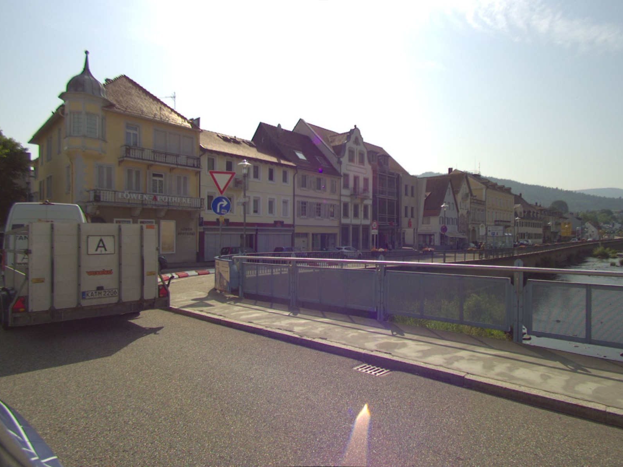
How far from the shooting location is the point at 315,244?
44913 mm

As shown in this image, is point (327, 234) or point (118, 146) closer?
point (118, 146)

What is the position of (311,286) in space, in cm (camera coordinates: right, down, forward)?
(0, 105, 787)

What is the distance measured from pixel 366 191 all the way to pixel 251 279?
40.9 m

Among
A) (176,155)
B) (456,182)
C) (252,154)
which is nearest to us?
(176,155)

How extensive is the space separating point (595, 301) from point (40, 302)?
24.4ft

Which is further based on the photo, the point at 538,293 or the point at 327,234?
the point at 327,234

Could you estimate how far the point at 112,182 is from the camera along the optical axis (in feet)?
89.2

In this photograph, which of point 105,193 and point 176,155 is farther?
point 176,155

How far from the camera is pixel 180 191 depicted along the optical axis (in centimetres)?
3099

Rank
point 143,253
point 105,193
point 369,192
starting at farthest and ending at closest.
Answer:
point 369,192, point 105,193, point 143,253

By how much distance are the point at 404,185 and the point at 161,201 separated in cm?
3908

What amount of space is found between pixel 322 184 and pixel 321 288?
36787 millimetres

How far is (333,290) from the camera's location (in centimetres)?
747

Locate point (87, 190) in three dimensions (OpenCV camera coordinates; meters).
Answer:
(-14.67, -2.78, 26.08)

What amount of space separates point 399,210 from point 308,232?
2087 centimetres

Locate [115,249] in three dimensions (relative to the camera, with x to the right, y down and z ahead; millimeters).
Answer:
(-3222, 260, 6500)

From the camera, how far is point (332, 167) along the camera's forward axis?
46.7 meters

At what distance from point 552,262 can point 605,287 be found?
7018 cm

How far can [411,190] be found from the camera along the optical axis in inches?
2382

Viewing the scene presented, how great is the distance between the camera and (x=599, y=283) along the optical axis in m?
4.55

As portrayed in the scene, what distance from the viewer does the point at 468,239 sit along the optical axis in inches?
3077

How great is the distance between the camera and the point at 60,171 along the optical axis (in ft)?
96.2
